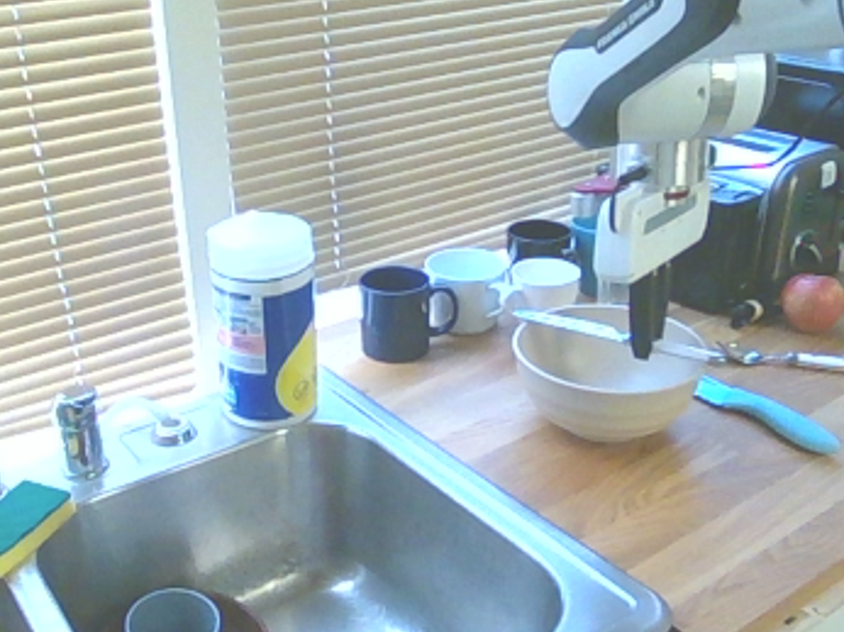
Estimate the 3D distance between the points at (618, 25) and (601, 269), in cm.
24.3
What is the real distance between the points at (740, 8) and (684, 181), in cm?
29.7
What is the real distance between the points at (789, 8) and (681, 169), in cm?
30.3
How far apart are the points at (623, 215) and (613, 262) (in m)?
0.04
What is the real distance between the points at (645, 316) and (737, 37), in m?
0.38
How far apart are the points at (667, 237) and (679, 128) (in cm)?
16.3
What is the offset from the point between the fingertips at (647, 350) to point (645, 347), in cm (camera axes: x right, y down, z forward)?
-0.7, -0.3, -1.2
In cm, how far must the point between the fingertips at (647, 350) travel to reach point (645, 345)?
1.6
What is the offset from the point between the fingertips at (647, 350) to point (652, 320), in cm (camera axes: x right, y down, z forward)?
-0.6, -3.0, -3.0
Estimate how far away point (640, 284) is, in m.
0.93
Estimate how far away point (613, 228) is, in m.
0.85
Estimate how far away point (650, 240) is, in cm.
88.1
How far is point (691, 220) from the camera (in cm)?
95.8
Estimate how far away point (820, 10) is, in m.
0.56
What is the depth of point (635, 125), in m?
0.77
